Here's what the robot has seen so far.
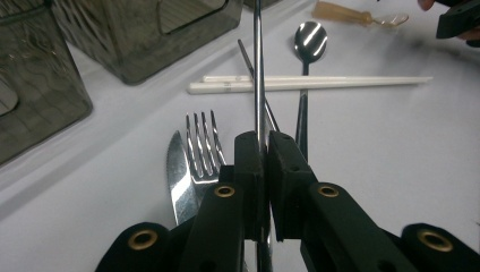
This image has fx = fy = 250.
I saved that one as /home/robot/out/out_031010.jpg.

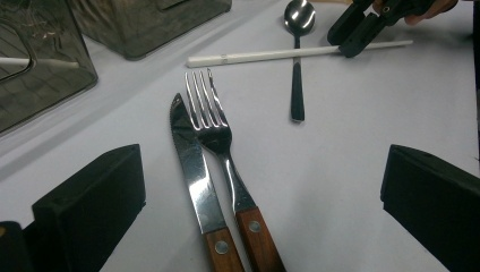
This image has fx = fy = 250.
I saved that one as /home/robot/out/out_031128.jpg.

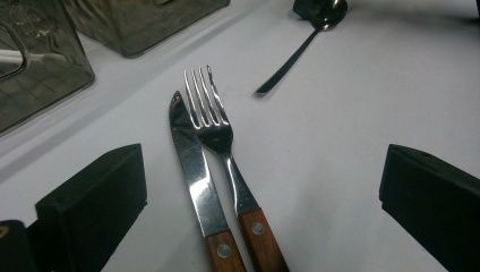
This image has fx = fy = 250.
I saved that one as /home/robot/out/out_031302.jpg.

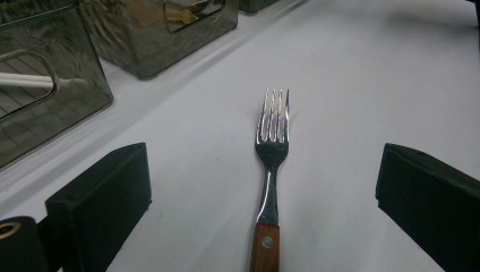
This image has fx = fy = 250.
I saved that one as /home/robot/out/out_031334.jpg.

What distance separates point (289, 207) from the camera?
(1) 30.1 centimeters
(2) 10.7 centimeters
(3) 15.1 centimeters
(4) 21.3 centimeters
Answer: 3
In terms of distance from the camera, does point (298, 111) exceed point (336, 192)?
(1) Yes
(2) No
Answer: 1
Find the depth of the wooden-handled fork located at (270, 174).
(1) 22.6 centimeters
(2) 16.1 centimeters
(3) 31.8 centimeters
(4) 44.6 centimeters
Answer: 2
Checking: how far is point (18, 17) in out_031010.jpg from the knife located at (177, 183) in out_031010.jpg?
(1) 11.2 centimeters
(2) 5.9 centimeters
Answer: 1
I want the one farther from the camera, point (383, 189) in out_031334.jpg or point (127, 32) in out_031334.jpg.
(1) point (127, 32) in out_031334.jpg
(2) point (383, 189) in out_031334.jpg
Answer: 1
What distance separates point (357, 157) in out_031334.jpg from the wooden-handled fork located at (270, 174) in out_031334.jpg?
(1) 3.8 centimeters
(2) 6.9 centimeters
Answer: 2
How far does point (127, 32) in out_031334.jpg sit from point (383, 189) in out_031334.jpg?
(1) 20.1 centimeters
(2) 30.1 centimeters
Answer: 1
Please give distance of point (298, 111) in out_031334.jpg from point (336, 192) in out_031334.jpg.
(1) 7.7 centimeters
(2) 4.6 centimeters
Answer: 1
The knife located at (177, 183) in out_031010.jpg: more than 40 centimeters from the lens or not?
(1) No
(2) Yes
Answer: 1
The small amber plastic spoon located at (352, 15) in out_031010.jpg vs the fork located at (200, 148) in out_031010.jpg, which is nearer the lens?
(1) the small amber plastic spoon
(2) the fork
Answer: 2
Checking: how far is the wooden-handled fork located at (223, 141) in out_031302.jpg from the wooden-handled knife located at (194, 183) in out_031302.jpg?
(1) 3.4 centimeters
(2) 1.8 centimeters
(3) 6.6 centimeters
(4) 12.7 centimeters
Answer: 1
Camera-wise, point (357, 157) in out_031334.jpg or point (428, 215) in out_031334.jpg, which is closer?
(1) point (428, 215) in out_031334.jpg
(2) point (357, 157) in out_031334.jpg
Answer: 1
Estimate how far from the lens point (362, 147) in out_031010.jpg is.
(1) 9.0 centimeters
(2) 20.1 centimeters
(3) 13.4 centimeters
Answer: 2
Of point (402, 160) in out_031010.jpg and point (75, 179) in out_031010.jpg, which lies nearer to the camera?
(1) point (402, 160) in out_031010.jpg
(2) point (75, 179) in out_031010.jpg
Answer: 2
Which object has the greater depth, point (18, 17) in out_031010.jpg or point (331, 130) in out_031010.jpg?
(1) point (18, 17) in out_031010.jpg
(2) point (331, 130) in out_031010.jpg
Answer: 2
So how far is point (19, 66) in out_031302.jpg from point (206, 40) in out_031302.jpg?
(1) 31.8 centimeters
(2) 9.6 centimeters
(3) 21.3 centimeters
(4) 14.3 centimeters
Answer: 4
